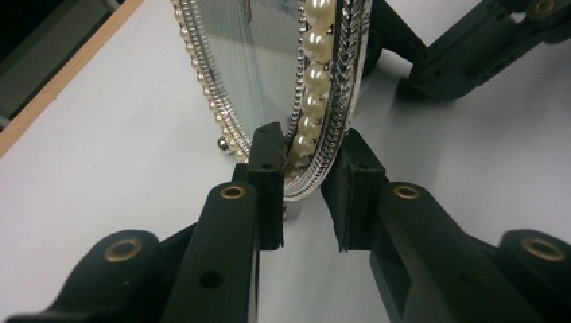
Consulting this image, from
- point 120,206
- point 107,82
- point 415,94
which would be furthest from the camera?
point 107,82

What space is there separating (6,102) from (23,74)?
0.482 ft

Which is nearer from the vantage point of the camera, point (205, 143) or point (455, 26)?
point (455, 26)

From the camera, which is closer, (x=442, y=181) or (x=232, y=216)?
(x=232, y=216)

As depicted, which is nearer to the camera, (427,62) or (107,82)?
(427,62)

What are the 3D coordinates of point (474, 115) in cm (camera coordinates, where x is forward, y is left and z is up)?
(14.4, -9.4, 2.3)

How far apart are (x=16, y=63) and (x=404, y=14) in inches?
67.16

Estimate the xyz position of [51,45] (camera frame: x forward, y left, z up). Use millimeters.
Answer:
(1374, 1108, 553)

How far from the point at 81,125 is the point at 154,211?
0.453 ft

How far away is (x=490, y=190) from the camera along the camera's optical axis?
12.5 centimetres

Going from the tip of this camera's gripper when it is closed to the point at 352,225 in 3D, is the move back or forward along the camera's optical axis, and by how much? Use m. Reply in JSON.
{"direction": "back", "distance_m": 0.024}

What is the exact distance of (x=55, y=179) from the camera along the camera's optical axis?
0.227 metres

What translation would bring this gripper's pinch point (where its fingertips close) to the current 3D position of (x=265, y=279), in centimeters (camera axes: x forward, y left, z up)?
(2.9, 1.4, -6.0)

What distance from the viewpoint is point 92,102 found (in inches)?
10.50

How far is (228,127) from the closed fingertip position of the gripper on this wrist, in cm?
6.8

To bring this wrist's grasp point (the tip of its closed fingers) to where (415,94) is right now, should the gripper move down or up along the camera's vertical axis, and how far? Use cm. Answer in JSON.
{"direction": "up", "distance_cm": 3.2}

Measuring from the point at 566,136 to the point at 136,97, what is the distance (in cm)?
28.1

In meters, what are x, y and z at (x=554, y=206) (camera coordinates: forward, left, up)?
(0.114, -0.106, -0.018)

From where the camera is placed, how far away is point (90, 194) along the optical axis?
20.5 cm

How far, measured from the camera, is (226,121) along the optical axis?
16.2cm

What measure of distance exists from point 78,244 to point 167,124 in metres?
0.097

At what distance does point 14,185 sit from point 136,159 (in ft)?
0.414

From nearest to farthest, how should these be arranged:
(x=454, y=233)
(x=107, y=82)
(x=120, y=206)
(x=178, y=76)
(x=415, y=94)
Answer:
(x=454, y=233), (x=415, y=94), (x=120, y=206), (x=178, y=76), (x=107, y=82)

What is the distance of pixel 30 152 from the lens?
0.258m

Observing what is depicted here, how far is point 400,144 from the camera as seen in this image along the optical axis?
0.149 meters

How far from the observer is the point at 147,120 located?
0.227 meters

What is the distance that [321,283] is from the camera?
0.420ft
